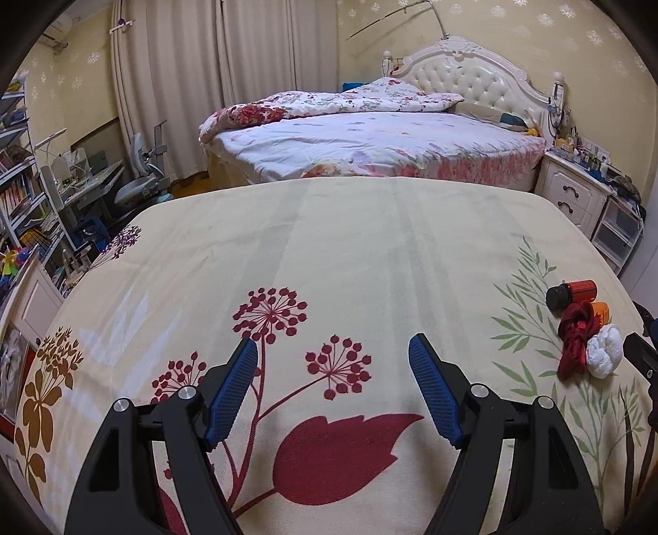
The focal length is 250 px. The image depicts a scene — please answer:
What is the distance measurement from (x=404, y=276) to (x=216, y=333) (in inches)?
6.15

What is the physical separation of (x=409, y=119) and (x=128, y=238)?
114.1 cm

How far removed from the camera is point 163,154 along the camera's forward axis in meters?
1.593

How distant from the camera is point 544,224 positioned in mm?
259

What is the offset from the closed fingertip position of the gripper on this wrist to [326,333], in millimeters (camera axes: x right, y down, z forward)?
(-4, 4, 38)

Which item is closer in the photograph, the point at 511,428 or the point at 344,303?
the point at 511,428

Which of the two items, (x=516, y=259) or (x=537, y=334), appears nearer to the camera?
(x=537, y=334)

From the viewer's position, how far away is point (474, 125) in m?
1.027

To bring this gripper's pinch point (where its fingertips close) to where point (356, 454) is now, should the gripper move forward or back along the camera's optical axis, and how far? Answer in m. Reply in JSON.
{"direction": "back", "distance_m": 0.022}

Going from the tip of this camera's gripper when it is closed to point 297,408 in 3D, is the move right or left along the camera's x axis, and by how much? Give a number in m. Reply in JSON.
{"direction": "left", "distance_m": 0.020}

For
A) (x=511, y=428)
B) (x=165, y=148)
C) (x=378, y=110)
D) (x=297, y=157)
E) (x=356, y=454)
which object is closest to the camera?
(x=511, y=428)

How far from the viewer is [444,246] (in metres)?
0.231

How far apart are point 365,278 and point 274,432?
0.135m

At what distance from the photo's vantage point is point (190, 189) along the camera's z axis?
2.118 metres

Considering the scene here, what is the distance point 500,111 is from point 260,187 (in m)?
1.794

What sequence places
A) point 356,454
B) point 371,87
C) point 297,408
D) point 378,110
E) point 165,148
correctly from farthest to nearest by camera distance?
point 371,87 > point 165,148 > point 378,110 > point 297,408 > point 356,454

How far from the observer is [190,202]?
0.356 m

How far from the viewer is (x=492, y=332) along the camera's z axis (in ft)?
0.512

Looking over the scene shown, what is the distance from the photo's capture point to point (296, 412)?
0.128 meters

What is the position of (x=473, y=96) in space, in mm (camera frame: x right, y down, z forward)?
(1174, -1506, 1455)

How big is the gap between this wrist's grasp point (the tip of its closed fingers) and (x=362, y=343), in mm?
38

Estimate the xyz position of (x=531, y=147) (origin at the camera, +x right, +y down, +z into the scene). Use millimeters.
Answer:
(1091, -705, 921)

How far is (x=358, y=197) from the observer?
0.310 m

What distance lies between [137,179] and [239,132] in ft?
4.664

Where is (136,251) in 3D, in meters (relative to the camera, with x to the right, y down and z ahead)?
(-0.269, -0.034, 0.269)

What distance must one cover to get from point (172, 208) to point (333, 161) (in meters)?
0.281

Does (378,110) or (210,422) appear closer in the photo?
(210,422)
